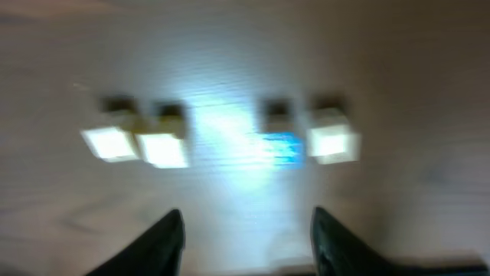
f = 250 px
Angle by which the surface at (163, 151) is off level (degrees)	1
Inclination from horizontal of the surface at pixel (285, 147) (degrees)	9
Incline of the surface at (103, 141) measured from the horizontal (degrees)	7
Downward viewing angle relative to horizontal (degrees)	57
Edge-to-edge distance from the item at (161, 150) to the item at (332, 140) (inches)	4
